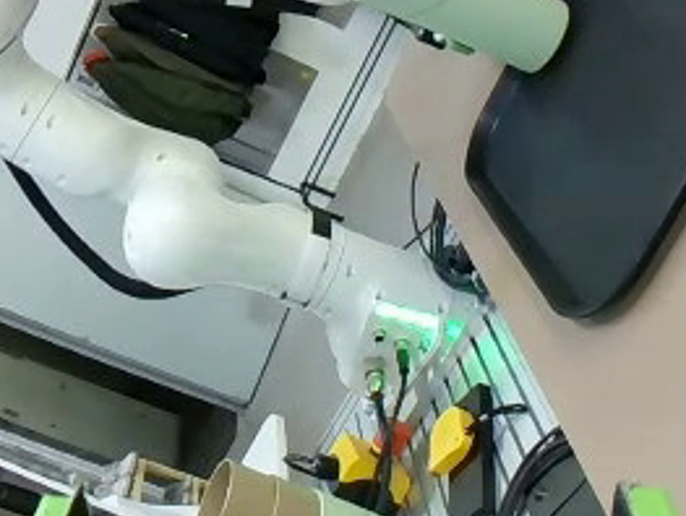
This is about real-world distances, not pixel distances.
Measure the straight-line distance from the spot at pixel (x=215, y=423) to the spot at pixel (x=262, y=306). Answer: about 0.89 meters
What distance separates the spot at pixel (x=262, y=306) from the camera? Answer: about 4.78 meters
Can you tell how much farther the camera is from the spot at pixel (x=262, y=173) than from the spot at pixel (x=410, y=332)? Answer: about 3.62 meters
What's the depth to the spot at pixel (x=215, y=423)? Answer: about 5.25 meters
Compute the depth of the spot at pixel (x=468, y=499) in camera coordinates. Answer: about 0.89 meters
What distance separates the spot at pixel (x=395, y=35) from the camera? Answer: about 4.48 meters
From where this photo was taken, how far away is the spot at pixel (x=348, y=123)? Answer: about 4.63 meters
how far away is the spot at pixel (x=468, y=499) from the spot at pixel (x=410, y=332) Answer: about 0.24 meters
